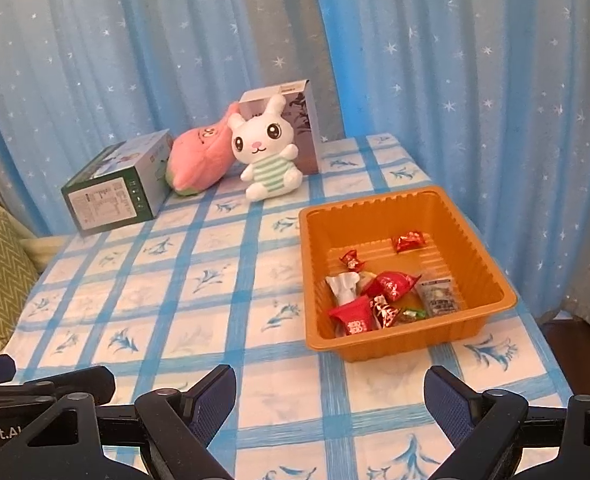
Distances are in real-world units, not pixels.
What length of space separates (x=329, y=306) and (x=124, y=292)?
0.364 m

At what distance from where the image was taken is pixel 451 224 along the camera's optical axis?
1.655 ft

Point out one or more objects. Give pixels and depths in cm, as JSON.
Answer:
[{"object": "orange tray", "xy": [487, 260], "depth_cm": 41.4}, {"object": "blue-checked table", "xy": [181, 303], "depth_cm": 57.2}, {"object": "small carton", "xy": [302, 120], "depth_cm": 77.7}, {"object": "green box", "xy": [117, 190], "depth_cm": 79.0}, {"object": "pink plush", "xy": [200, 163], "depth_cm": 82.6}, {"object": "white bunny plush", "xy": [264, 155], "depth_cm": 74.2}]

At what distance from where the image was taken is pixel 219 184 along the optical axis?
2.973 ft

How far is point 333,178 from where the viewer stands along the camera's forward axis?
80.4 centimetres

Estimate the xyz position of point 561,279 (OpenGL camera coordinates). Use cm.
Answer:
(87.4, -11.2, -110.7)

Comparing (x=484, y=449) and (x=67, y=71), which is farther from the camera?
(x=67, y=71)

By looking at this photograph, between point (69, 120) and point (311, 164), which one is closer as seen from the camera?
point (311, 164)

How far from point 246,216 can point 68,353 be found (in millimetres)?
395

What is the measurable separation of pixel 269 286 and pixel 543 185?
2.757ft

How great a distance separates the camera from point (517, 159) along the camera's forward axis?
2.995 feet

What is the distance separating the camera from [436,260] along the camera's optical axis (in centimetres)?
53.1

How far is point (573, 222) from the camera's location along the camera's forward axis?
96.9 cm

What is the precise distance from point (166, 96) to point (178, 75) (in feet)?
0.329

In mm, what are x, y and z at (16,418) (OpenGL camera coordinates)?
(-96, -56, -102)

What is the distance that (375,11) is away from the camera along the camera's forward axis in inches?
32.63

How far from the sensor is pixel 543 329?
123.7cm

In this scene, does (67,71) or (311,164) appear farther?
(67,71)
